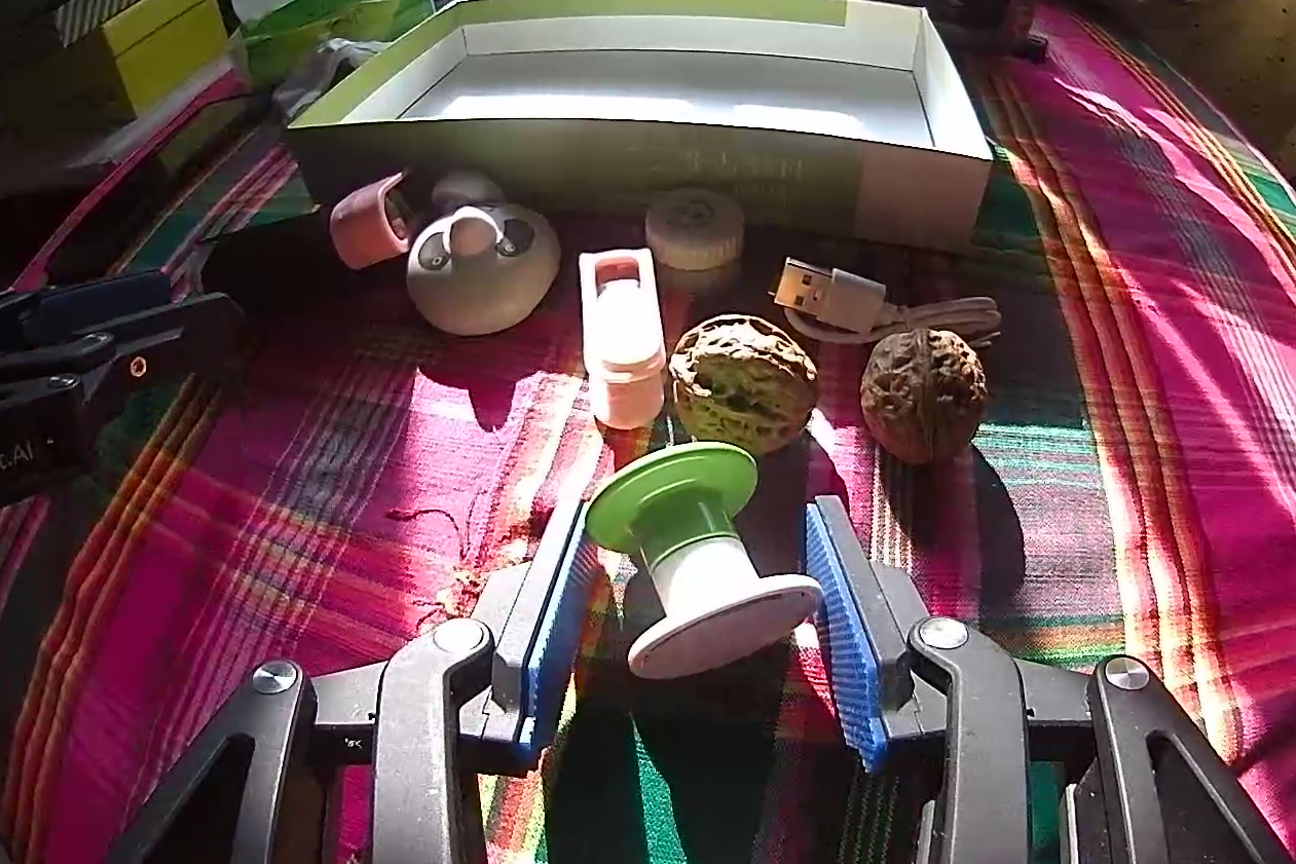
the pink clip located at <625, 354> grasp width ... 1.7 centimetres.
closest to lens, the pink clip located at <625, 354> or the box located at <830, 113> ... The pink clip.
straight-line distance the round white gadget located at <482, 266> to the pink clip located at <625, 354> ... 5.7 centimetres.
